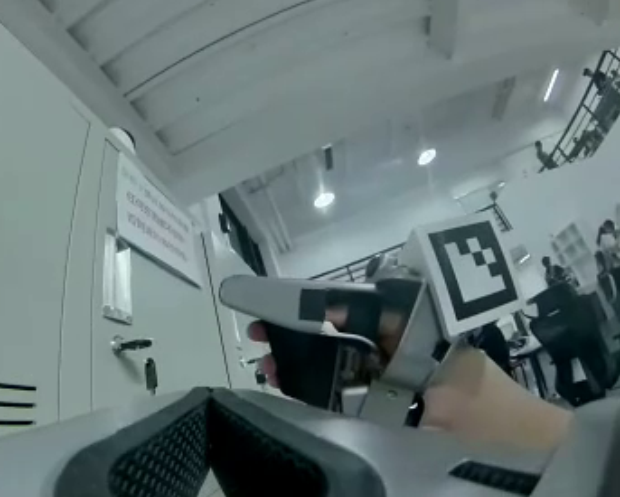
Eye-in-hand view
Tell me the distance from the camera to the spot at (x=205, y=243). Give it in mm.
540 millimetres
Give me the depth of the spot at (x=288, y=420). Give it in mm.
83 millimetres
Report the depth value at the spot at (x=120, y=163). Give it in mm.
300 millimetres
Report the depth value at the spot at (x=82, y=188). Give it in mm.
208 millimetres
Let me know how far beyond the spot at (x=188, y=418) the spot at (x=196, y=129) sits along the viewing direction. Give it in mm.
1348 millimetres
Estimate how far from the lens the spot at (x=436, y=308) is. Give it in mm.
150 millimetres
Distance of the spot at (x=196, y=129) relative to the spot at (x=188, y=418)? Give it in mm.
1661 millimetres
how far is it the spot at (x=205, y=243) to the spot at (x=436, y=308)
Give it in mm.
484 millimetres
